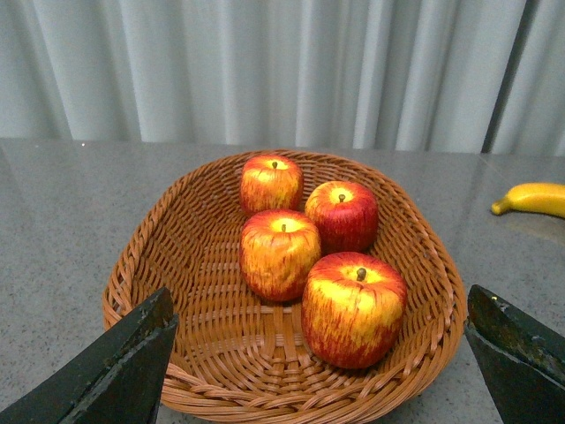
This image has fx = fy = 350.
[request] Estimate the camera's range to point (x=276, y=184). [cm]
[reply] 34.8 centimetres
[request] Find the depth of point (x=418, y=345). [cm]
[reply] 20.2 centimetres
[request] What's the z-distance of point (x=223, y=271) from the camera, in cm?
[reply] 32.5 centimetres
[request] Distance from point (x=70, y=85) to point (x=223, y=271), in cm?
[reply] 51.8 centimetres
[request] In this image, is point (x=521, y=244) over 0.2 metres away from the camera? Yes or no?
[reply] Yes
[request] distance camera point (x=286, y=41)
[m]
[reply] 0.603 metres
